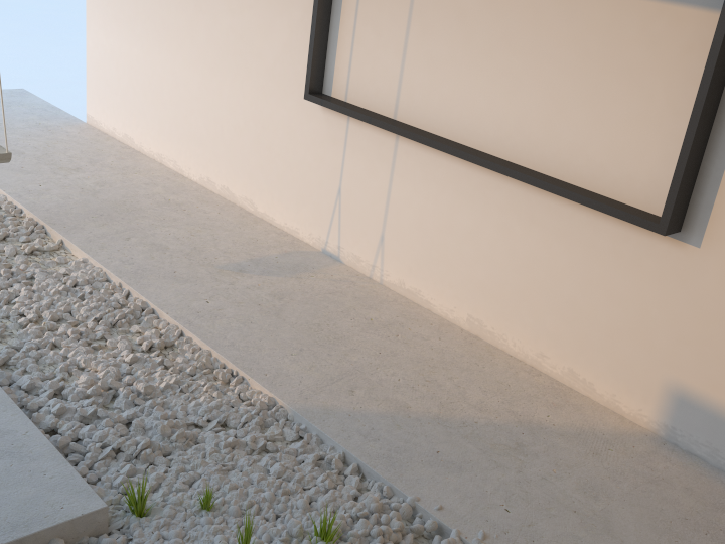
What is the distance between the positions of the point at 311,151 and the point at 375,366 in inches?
56.0

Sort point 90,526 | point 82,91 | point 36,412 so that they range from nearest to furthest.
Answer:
point 90,526
point 36,412
point 82,91

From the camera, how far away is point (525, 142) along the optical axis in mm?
3511

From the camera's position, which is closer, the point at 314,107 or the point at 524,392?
the point at 524,392

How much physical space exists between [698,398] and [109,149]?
4.02 m

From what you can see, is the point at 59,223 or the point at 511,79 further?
the point at 59,223

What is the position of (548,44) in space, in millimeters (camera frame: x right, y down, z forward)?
(687, -839, 3363)

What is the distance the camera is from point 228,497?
265cm

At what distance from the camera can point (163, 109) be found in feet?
17.9

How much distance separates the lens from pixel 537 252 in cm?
358

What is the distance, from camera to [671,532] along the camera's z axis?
2.77 metres

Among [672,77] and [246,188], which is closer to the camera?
[672,77]

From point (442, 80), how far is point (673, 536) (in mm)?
2013

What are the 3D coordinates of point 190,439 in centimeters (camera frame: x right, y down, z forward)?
(-57, 56, 292)

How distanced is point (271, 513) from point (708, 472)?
1.56 metres

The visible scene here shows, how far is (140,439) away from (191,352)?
68 cm

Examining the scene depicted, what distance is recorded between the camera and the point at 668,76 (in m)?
3.04

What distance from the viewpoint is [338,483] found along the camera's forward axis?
9.29 feet

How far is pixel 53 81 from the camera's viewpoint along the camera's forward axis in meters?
10.3

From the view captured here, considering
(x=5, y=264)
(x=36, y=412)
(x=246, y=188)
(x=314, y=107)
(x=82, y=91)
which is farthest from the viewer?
(x=82, y=91)

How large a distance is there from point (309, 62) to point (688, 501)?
8.34 feet

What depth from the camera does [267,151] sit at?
477 centimetres

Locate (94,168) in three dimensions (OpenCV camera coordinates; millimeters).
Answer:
(-1615, -620, 5340)
